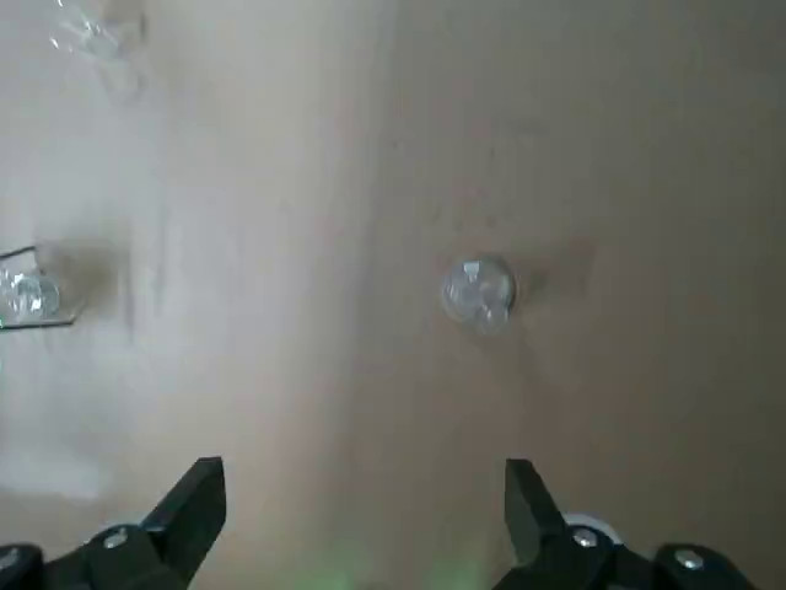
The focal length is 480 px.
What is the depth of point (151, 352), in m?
0.65
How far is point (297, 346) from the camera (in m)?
0.63
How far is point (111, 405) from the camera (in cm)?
66.3
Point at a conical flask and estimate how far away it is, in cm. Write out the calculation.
Location: (479, 289)
Edges: (447, 274), (513, 307)
Span in the image = √((513 - 447)² + (307 - 274)²) = 74 px
Real span ≈ 9.4 cm
Depth = focal length · real span / span in the image = 480 · 9.4 / 74 = 61.0 cm
